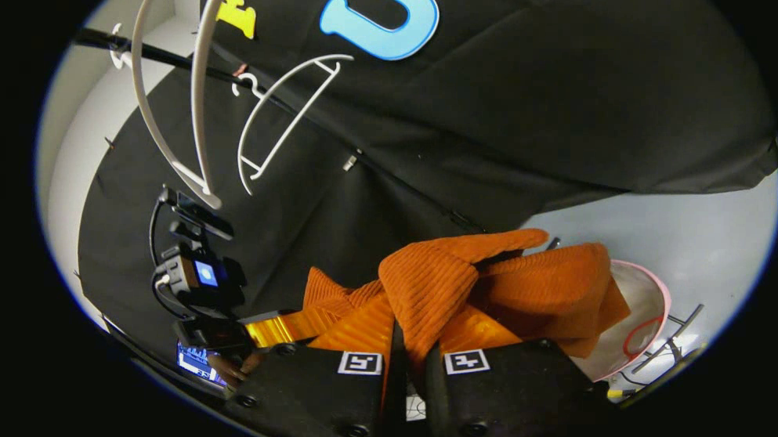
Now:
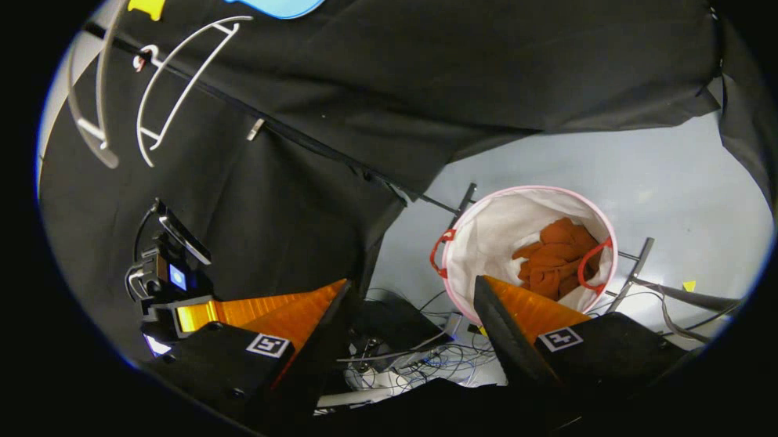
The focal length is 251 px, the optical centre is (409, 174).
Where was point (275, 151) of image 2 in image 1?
[368, 185]
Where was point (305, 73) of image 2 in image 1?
[405, 114]
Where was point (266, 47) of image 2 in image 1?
[366, 85]
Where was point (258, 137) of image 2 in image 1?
[353, 169]
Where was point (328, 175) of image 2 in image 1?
[416, 213]
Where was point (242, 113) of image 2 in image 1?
[339, 144]
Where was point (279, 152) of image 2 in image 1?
[371, 187]
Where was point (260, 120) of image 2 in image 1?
[356, 153]
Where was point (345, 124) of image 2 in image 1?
[441, 168]
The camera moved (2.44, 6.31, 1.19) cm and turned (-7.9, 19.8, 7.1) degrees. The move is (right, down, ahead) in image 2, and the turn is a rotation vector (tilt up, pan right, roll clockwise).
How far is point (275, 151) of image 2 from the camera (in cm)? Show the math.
Match in image 1: (368, 185)
Lens distortion: too large to triangulate
Estimated depth ≈ 94.5 cm
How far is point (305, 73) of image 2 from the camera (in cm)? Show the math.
Match in image 1: (405, 114)
Lens distortion: too large to triangulate
Estimated depth ≈ 72.3 cm
